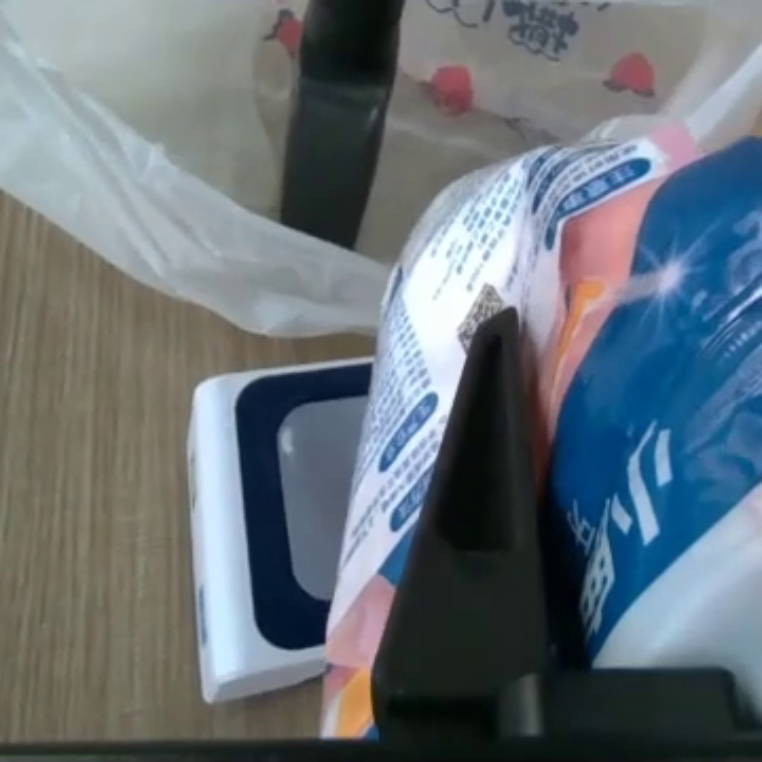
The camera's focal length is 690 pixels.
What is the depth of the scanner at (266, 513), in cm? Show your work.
Actual size ≈ 9.9 cm
Edge pixels: (246, 697), (282, 369)
Size in pixels = √((282 − 246)² + (697 − 369)²) = 330 px
Depth = focal length × actual size ÷ size in pixels = 690 × 9.9 ÷ 330 = 20.7 cm
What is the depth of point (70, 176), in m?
0.234
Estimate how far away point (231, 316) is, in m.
0.245
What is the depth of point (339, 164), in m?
0.260
